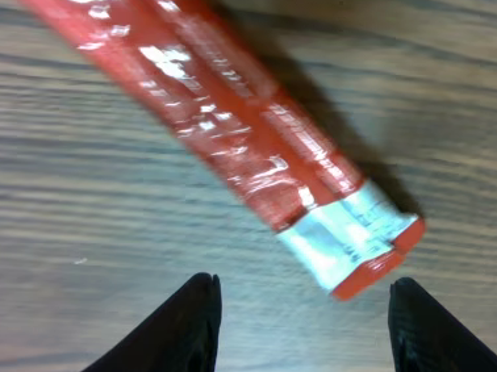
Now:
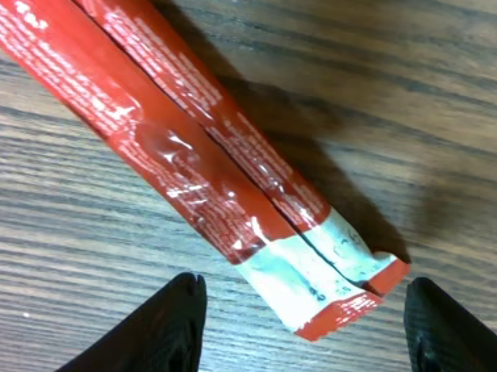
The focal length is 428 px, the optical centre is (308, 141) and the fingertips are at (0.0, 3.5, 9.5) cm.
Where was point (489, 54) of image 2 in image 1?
out of view
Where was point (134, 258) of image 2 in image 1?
[175, 197]
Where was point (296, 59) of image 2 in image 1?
out of view
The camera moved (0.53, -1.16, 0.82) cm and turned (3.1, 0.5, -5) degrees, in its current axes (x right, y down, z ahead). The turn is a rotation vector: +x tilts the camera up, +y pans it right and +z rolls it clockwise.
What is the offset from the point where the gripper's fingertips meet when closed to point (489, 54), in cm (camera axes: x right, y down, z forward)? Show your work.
In image 1: out of view, so can't triangulate
Estimated depth ≈ 8.4 cm
Right of the camera = (x - centre x) * depth / focal length = (489 - 308) * 8.4 / 428 = 3.6 cm
Down from the camera = (y - centre y) * depth / focal length = (54 - 141) * 8.4 / 428 = -1.7 cm
Offset = (right, down, depth) - fingertips = (3.6, -1.7, 8.4) - (0.0, 3.5, 9.5) = (3.6, -5.2, -1.1) cm
Would closing now pinch that exact spot? no
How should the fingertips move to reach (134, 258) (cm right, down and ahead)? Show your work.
In image 1: (175, 197)
Lens distortion: small
Corrected for the turn = (175, 197) rotated by (-3.1, -0.5, 5) degrees = (164, 209)
Parallax in y = 209 - 258 = -49 px
Pixels from centre = 209 - 141 = 68 px
Depth = (focal length * move down - pixels from centre * move ahead) / parallax = (428 * (-1.16) - 68 * 0.82) / (-49) = (-496.48 - 55.76) / (-49) = -552.24 / (-49) = 11.3 cm
Right of the camera = (x - centre x) * depth / focal length = (134 - 308) * 11.3 / 428 = -4.6 cm
Down from the camera = (y - centre y) * depth / focal length = (258 - 141) * 11.3 / 428 = 3.1 cm
Offset = (right, down, depth) - fingertips = (-4.6, 3.1, 11.3) - (0.0, 3.5, 9.5) = (-4.6, -0.4, 1.8) cm
Would closing now pinch that exact spot? no
